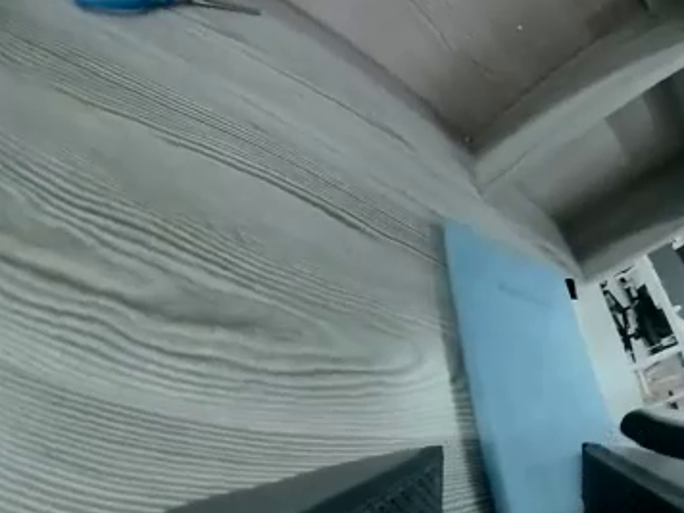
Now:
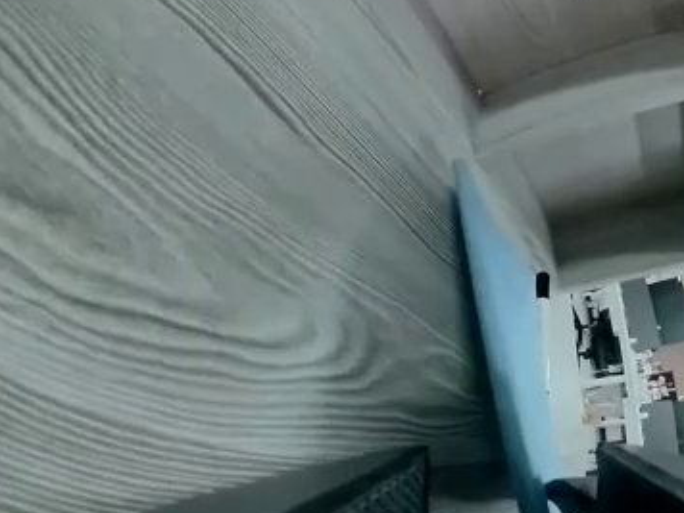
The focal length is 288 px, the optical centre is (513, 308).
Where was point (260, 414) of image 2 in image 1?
[408, 418]
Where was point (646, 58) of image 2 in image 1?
[594, 66]
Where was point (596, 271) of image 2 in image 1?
[616, 255]
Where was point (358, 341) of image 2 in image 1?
[451, 360]
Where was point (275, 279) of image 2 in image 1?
[392, 334]
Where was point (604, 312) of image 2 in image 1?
[641, 288]
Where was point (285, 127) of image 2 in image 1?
[358, 233]
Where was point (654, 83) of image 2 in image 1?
[606, 90]
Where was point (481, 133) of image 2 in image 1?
[480, 175]
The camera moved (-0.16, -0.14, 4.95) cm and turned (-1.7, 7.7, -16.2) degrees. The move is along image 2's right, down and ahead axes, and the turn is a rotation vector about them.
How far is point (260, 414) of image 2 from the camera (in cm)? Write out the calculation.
Match in image 1: (408, 418)
Lens distortion: too large to triangulate
Depth by eye ≈ 6.4 cm
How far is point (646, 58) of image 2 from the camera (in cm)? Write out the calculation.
Match in image 1: (594, 66)
Lens distortion: too large to triangulate
Depth by eye ≈ 20.5 cm
